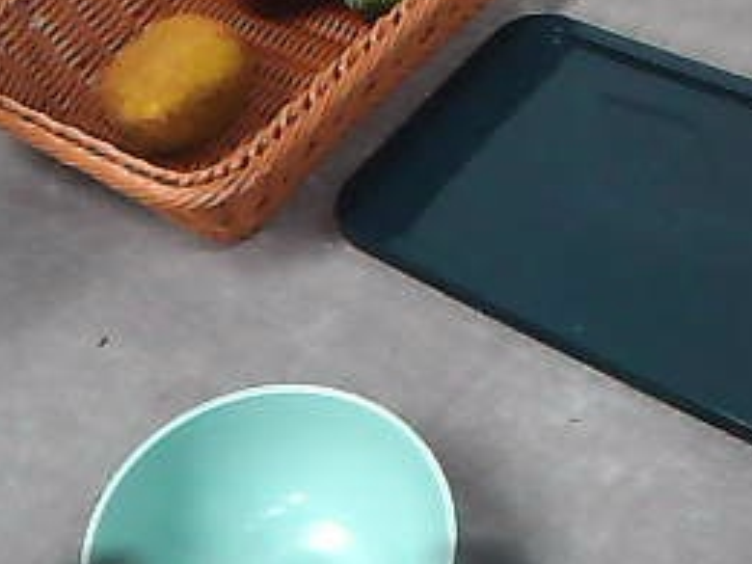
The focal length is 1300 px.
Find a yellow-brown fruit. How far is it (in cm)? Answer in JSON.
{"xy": [177, 79], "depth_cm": 56.1}
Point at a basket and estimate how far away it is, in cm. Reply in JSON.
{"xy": [62, 47], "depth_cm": 63.3}
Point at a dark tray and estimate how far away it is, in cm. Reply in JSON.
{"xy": [727, 244], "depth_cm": 51.5}
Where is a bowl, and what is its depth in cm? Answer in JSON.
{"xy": [273, 556], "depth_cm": 45.4}
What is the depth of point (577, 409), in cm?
48.3
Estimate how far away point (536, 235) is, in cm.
53.6
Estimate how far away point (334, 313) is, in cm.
53.5
